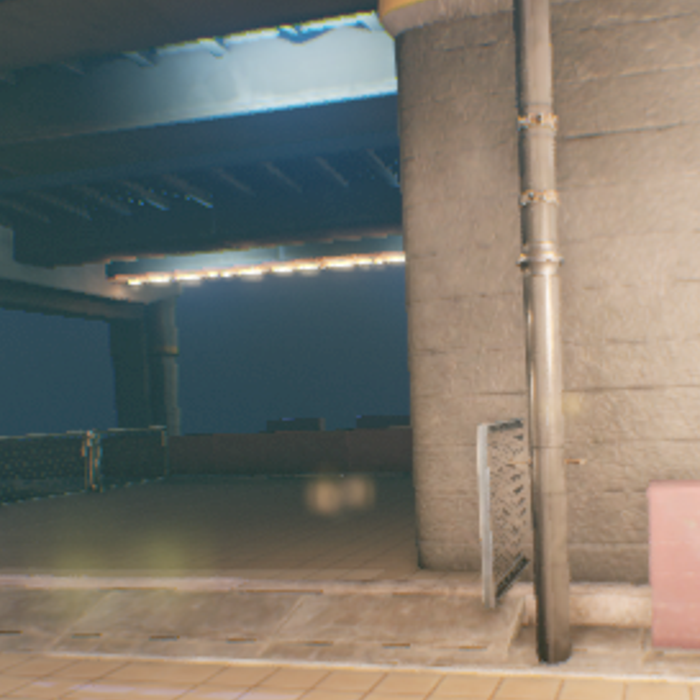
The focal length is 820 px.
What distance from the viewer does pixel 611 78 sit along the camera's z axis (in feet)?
20.8

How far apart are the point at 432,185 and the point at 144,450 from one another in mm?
13393

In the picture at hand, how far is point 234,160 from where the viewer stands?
2749 cm

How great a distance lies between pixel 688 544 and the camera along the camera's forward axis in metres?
4.54

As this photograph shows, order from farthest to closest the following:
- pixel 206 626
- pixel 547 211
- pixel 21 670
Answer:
1. pixel 206 626
2. pixel 21 670
3. pixel 547 211

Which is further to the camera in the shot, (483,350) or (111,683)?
(483,350)

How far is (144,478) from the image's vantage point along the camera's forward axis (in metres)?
18.2

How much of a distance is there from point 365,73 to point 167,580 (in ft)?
43.5

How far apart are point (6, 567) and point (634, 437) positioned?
599cm

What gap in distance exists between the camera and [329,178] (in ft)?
93.3

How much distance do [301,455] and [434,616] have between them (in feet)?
39.8

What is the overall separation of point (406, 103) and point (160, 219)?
2662 cm

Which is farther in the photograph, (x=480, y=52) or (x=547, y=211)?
(x=480, y=52)

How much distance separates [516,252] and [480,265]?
307 millimetres

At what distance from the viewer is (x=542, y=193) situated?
471 cm

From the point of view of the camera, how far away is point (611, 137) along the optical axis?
20.7ft

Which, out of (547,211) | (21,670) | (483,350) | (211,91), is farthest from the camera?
(211,91)

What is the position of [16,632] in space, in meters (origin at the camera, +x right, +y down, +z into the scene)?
(-2.33, 2.06, 6.09)

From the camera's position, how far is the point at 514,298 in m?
6.53

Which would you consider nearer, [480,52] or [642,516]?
[642,516]

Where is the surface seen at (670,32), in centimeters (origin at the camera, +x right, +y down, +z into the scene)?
(245, -236, 619)

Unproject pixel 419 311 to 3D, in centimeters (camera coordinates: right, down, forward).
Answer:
(62, -29, 688)

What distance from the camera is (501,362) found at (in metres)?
6.54
